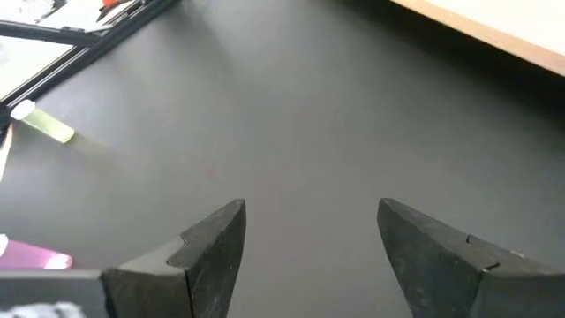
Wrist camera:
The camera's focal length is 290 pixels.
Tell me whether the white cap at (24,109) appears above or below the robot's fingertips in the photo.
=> above
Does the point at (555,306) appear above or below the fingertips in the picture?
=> below
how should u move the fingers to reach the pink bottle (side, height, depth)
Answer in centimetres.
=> 22.2 cm left / 9.7 cm down / 9.1 cm forward
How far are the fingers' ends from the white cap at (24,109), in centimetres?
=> 41.8 cm
